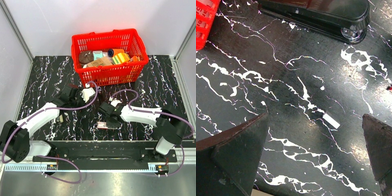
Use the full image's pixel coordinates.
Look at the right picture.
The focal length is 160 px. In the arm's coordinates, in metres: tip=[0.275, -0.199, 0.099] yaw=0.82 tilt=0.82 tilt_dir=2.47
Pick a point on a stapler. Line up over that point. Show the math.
Stapler: pixel (316, 11)
Going straight down, the gripper lands at: (320, 107)
Offset right in the image ≈ -0.002 m
Offset up in the image ≈ 0.108 m
Image right, in the arm's axes = (cos(yaw), sin(yaw)) = (cos(0.82), sin(0.82)) = (0.682, 0.731)
Image up, in the arm's axes = (-sin(yaw), cos(yaw)) = (-0.731, 0.682)
Move = offset right × image right + offset up × image up = -0.002 × (0.682, 0.731) + 0.108 × (-0.731, 0.682) = (-0.080, 0.072) m
Goal = tip + move = (0.275, -0.199) + (-0.080, 0.072) = (0.195, -0.127) m
Distance to move = √((-0.080)² + 0.072²) = 0.108 m
Lined up already (within 0.02 m)? 0.108 ≥ 0.02, so no
